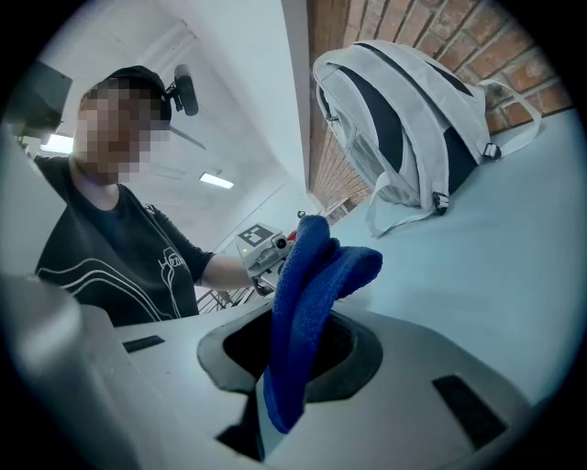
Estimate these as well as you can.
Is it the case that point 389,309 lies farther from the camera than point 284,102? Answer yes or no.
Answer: no
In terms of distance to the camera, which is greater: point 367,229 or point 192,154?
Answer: point 192,154
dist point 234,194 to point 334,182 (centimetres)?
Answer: 350
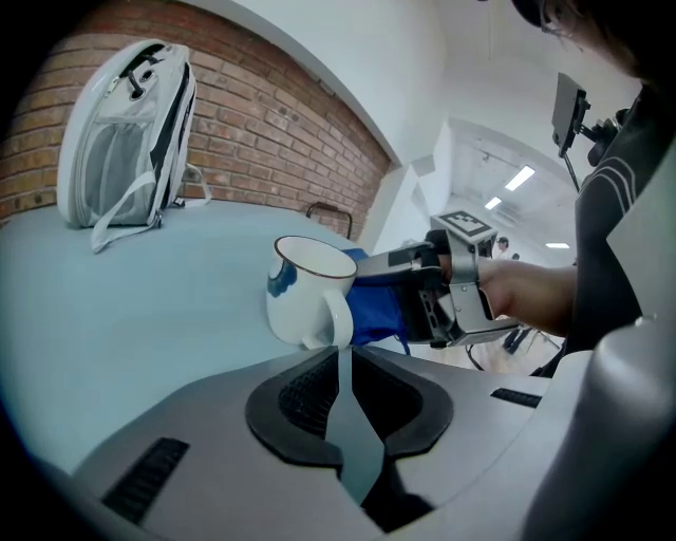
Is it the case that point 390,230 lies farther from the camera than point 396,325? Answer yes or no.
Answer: yes
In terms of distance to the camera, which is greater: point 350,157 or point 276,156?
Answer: point 350,157
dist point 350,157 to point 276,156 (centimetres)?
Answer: 55
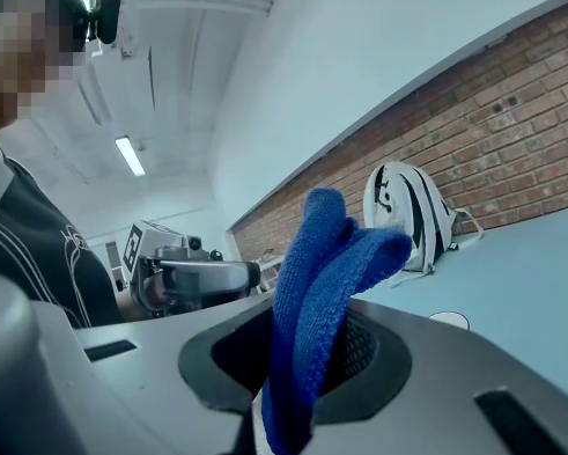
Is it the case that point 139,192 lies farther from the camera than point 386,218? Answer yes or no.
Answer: yes
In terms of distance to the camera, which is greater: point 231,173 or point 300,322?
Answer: point 231,173
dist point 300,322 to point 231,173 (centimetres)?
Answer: 261
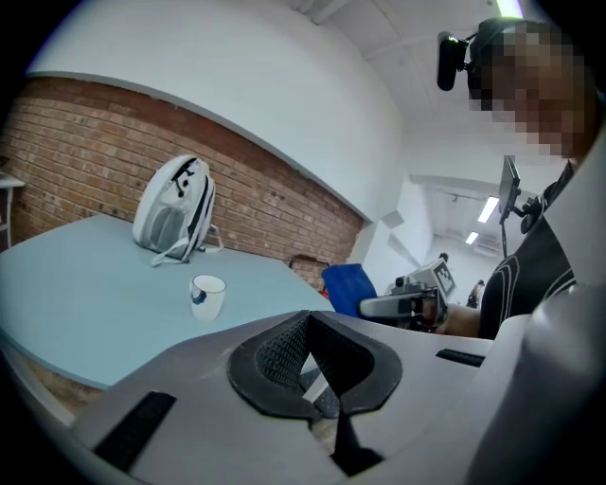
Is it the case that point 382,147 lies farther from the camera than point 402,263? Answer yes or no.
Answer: no
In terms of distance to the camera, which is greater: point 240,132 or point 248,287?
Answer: point 240,132
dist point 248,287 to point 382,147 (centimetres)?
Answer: 182
